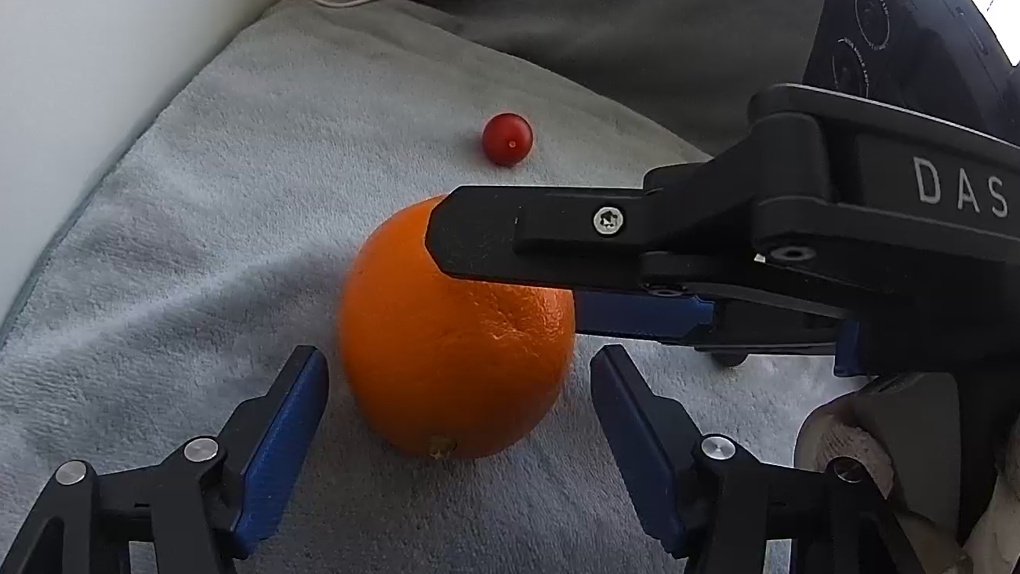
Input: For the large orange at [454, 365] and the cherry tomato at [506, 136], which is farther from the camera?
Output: The cherry tomato is deeper.
